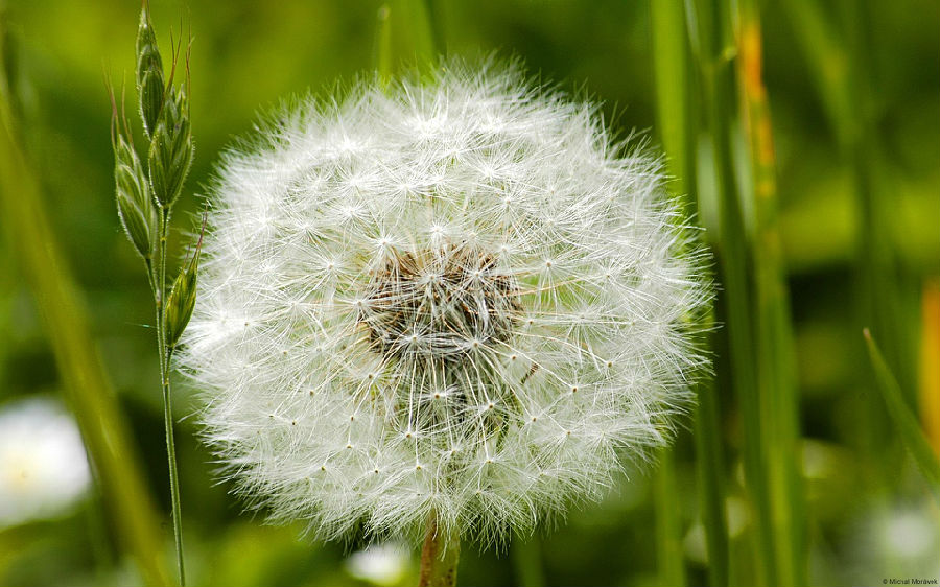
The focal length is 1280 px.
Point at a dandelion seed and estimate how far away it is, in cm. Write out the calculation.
Location: (440, 309)
Endpoints: (181, 359), (699, 259)
Apparent size = sqrt((699 - 181)**2 + (359 - 259)**2) = 528 px
True size ~ 4.8 cm
Distance from the camera = focal length * true size / apparent size = 1280 * 4.8 / 528 = 11.6 cm
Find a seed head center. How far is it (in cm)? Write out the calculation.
Location: (440, 303)
Endpoints: (358, 309), (517, 297)
Apparent size = sqrt((517 - 358)**2 + (309 - 297)**2) = 159 px
True size ~ 1.4 cm
Distance from the camera = focal length * true size / apparent size = 1280 * 1.4 / 159 = 11.3 cm
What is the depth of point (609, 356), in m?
0.115
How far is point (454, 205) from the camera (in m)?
0.118
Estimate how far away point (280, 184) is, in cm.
12.3
